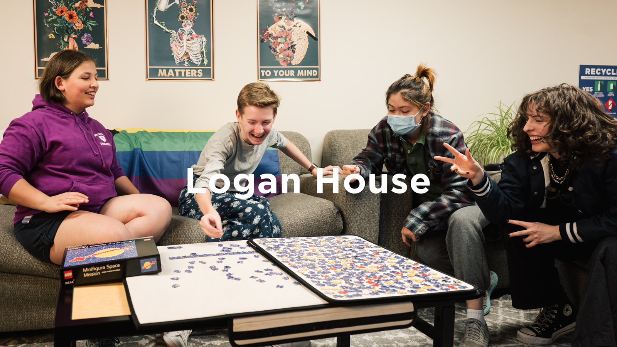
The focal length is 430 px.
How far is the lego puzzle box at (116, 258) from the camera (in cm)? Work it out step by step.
Edges: (60, 268), (159, 254)
Real size: about 24.0 cm
Size in the image = sqrt((159 - 60)^2 + (268 - 254)^2) = 100 px
Depth = focal length * real size / size in the image = 430 * 24.0 / 100 = 103.2 cm
